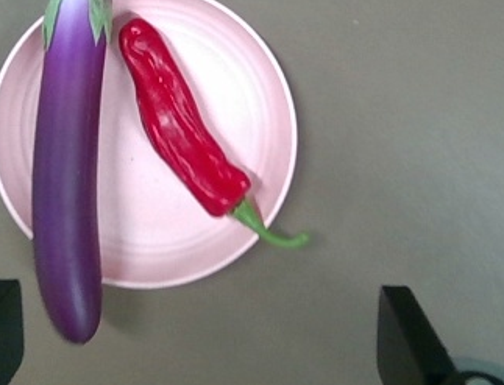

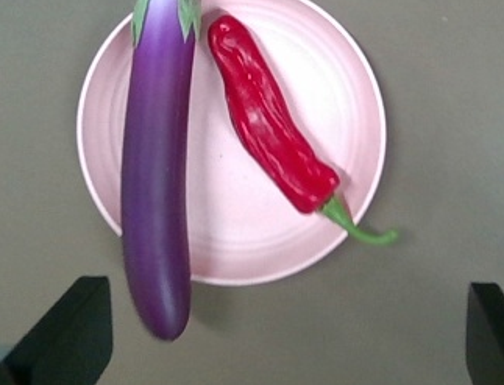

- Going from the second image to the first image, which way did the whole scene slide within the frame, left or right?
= left
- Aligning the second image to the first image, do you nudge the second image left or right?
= left
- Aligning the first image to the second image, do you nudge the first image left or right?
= right
